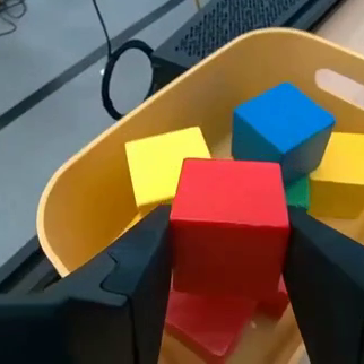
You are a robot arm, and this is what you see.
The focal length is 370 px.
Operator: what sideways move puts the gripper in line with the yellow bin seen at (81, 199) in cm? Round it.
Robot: left: 5 cm
